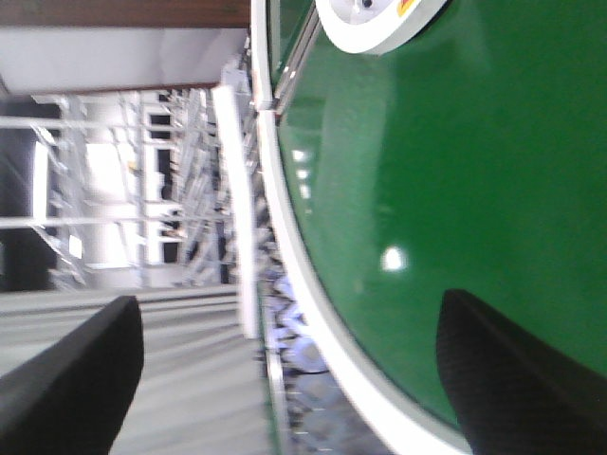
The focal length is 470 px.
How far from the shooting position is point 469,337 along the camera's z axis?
0.101m

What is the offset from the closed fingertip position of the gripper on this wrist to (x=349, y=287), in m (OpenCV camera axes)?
(0.106, 0.116, 0.728)

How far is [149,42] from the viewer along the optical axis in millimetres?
1833

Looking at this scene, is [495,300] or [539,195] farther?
[495,300]

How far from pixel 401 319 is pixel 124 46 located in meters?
1.614

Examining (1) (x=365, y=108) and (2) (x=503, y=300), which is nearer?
(2) (x=503, y=300)

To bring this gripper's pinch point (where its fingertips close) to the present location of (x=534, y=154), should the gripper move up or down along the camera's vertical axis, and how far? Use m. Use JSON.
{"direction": "up", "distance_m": 0.078}

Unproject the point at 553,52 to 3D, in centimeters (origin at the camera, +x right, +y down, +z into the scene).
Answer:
(22.3, -13.2, 39.8)

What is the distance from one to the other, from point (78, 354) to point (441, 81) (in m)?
0.544

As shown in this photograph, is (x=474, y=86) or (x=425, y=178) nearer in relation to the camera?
(x=474, y=86)

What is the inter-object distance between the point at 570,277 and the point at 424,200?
0.228 meters

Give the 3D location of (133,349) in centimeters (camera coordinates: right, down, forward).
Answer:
(-3.5, 3.2, 10.6)

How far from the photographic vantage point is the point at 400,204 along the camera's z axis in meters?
0.652

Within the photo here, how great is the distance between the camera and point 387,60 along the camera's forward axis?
680 millimetres

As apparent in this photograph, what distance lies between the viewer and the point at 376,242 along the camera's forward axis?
2.403 feet

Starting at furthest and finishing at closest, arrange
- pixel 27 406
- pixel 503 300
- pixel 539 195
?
1. pixel 503 300
2. pixel 539 195
3. pixel 27 406

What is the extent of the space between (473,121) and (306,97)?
0.601 metres

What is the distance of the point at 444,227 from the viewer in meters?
0.554

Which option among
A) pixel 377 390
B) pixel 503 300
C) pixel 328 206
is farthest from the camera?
pixel 328 206

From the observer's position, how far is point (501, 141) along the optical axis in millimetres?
461

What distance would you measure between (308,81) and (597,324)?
0.797 meters

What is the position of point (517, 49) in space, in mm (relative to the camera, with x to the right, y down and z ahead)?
(211, -147, 437)

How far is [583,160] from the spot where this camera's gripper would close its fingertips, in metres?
0.348

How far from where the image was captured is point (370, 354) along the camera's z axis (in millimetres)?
762

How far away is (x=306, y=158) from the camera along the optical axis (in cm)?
107.0

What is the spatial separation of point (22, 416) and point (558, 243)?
0.422 meters

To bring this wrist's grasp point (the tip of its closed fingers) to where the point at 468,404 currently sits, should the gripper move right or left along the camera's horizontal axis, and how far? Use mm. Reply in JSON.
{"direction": "right", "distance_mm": 39}
